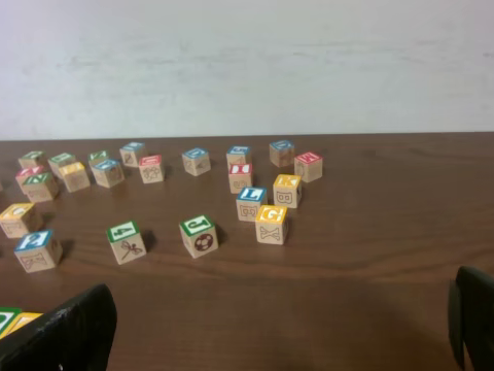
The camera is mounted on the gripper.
How far forward until the jaws are level with the block at (198,233)? A rough figure will do.
The block at (198,233) is 219 mm ahead.
Lateral shift needed to align the end effector with the block at (198,233)? A rough figure will do.
Approximately 79 mm left.
